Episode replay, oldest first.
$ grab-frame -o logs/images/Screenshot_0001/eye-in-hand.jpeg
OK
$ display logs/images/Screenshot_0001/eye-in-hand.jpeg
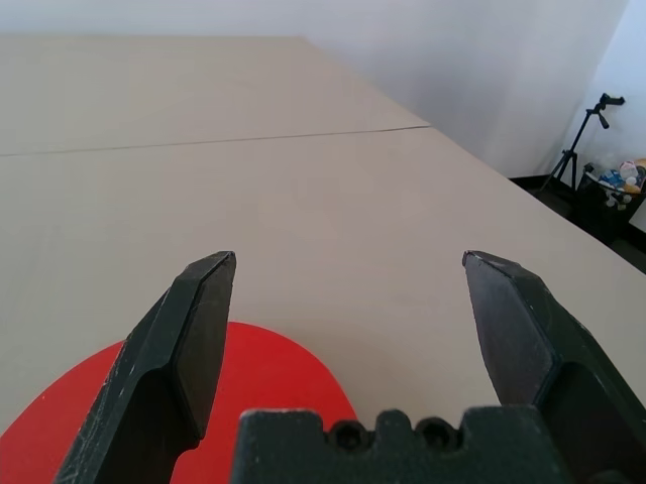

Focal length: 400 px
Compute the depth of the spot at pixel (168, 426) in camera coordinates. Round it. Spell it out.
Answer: eight centimetres
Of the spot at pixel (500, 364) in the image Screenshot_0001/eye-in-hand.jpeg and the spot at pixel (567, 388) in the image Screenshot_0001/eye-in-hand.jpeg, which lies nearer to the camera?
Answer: the spot at pixel (567, 388) in the image Screenshot_0001/eye-in-hand.jpeg
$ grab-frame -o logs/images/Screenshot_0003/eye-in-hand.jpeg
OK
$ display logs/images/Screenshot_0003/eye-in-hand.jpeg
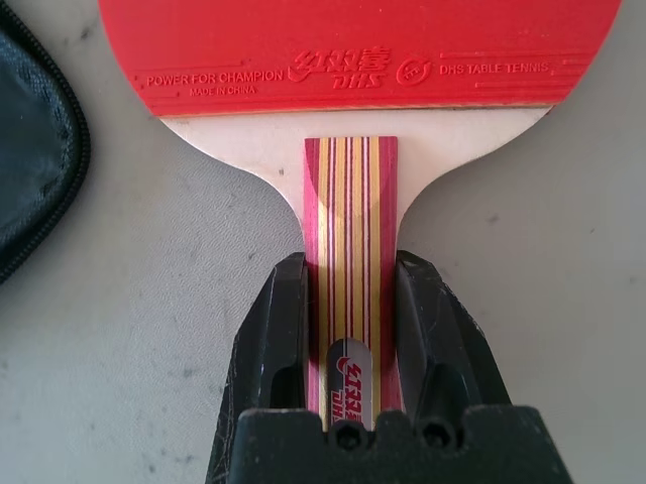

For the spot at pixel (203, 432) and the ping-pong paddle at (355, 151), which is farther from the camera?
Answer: the spot at pixel (203, 432)
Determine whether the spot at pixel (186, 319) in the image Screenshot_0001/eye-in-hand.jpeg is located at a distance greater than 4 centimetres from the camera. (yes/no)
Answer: yes
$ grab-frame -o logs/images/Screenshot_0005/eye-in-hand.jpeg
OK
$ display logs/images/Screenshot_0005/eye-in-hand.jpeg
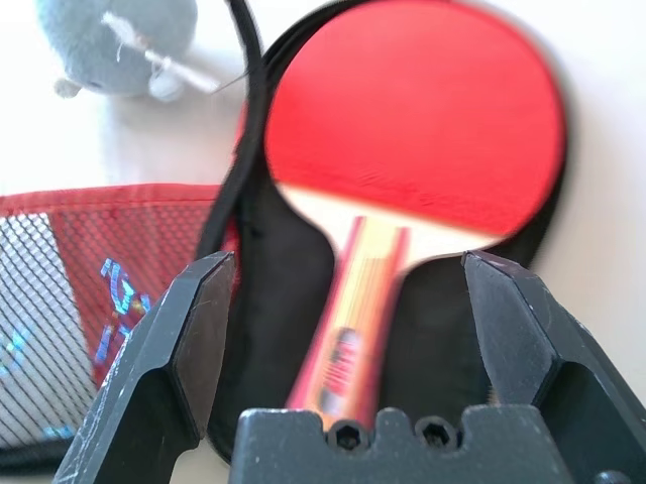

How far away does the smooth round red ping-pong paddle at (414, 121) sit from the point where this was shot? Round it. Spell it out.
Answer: twenty centimetres
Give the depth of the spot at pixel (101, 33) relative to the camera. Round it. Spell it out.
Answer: nineteen centimetres
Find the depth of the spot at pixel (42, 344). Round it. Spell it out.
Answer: nineteen centimetres
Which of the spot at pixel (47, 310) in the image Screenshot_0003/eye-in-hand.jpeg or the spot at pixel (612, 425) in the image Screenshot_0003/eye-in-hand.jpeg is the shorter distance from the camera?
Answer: the spot at pixel (612, 425) in the image Screenshot_0003/eye-in-hand.jpeg
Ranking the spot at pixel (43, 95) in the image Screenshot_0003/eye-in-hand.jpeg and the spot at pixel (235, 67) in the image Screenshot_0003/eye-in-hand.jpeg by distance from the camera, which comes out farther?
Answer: the spot at pixel (43, 95) in the image Screenshot_0003/eye-in-hand.jpeg
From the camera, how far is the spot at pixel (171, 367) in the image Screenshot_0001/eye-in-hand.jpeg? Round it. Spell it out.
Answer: eight centimetres
